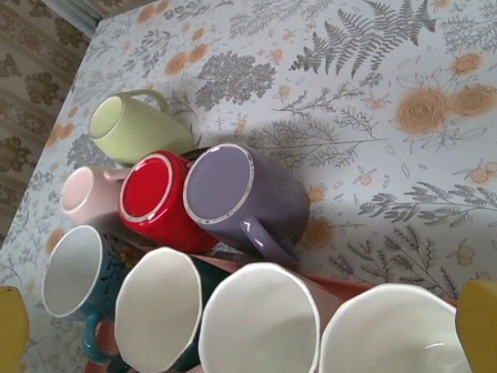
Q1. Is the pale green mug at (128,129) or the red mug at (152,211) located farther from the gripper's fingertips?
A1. pale green mug

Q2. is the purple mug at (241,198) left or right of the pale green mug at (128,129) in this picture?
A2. right

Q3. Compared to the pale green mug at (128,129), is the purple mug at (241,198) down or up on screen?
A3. down

